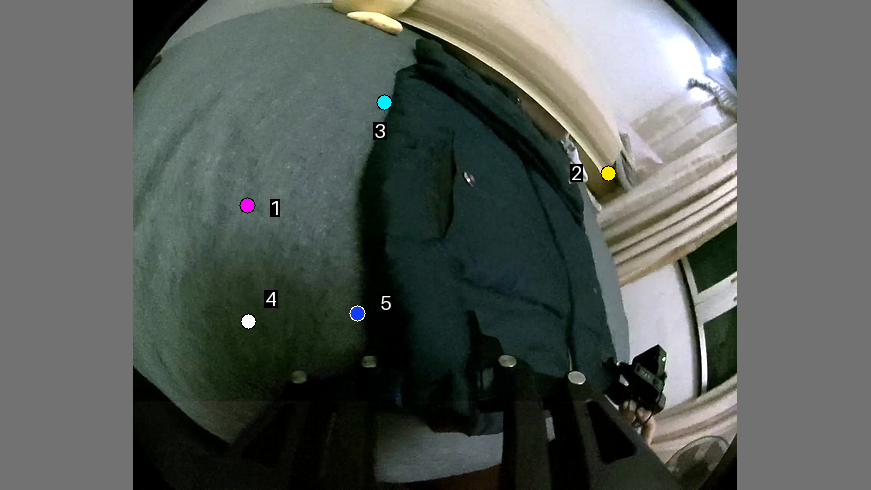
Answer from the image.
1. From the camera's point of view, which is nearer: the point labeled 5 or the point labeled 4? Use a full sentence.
In the comparison between the point labeled 5 and the point labeled 4, the closer to the camera is the point labeled 4.
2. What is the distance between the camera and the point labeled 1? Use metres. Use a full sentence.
The point labeled 1 has a depth from the camera of 0.088 m.
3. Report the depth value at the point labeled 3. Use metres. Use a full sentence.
Relative to the camera, the point labeled 3 sits at a depth of 0.190 m.
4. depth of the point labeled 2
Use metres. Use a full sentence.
The z-distance from the camera to the point labeled 2 is 1.287 m.
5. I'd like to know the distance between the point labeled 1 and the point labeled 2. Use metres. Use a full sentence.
A straight line from the point labeled 1 to the point labeled 2 would be 1.943 m long.
